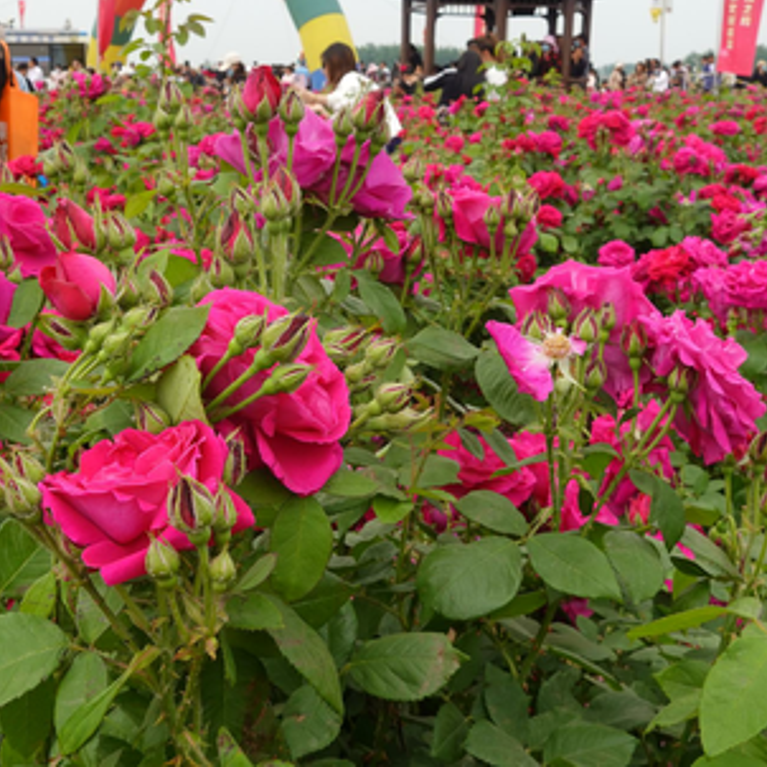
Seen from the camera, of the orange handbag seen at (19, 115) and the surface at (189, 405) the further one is the orange handbag seen at (19, 115).
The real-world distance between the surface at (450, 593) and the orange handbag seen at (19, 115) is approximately 2.84 meters.
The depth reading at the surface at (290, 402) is 1.89 meters.
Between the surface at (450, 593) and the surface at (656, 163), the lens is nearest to the surface at (450, 593).
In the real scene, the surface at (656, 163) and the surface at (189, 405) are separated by 3.04 meters, point to point.
